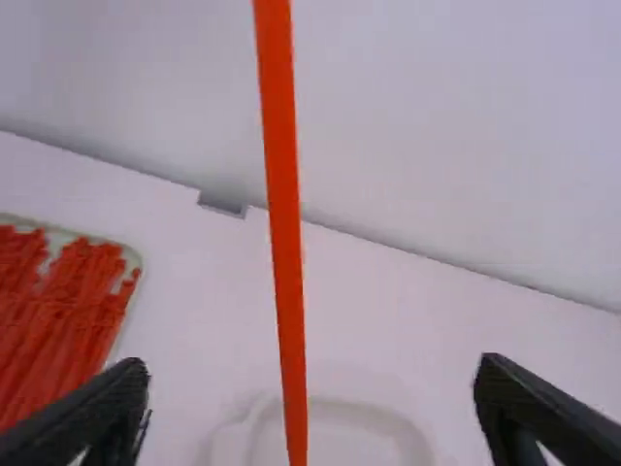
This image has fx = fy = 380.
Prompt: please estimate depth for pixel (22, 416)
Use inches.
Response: The camera is 11.0 inches from pixel (22, 416).

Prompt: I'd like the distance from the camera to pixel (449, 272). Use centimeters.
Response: It's roughly 61.3 centimeters from the lens.

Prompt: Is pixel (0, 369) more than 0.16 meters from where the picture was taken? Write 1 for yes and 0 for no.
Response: 1

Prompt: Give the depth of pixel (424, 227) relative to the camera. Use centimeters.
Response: Approximately 59.4 centimeters.

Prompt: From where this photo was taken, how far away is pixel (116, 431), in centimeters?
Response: Depth: 8.2 centimeters.

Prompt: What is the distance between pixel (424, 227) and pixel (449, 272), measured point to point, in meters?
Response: Roughly 0.087 meters in a straight line.

